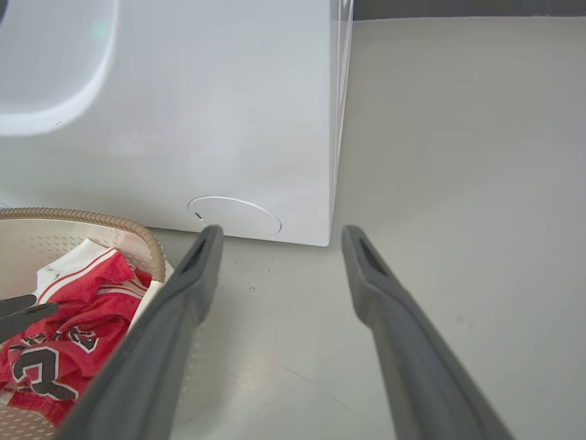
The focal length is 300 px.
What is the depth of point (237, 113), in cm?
21.1
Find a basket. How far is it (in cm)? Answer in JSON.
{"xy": [13, 240], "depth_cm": 38.0}
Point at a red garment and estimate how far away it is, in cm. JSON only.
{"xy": [50, 359], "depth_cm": 28.1}
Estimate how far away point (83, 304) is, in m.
0.33
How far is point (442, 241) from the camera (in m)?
0.41
